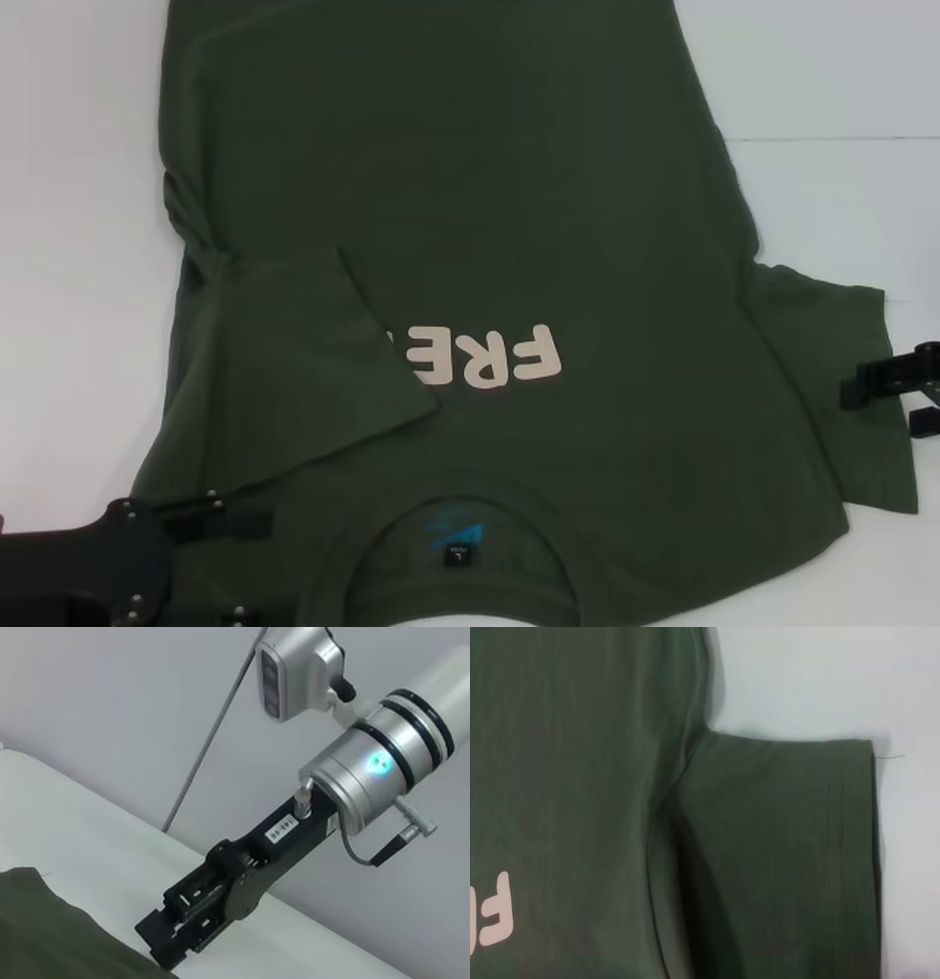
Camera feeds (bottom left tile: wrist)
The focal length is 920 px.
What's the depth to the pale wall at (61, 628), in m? That's 0.923 m.
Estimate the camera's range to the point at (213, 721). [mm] Maybe 893 mm.
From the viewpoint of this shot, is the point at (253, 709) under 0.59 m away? No
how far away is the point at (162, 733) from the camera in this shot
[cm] Depth: 90.8 cm.
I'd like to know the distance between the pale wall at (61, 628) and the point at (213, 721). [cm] 18.3 cm or so.
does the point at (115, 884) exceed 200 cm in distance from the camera No
